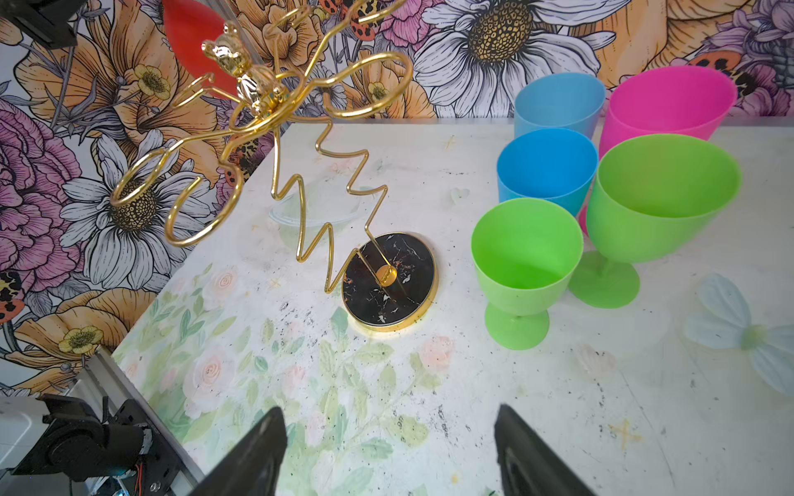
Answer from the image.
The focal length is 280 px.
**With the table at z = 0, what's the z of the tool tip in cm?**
~27.2 cm

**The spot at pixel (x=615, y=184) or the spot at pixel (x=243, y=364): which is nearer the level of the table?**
the spot at pixel (x=243, y=364)

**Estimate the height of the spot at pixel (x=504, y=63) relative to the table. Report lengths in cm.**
~8.1 cm

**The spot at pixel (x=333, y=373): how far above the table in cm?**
~0.0 cm

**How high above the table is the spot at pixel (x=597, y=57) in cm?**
~7.7 cm

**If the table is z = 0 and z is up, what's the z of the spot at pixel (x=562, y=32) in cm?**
~11.6 cm

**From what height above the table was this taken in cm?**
~37.3 cm

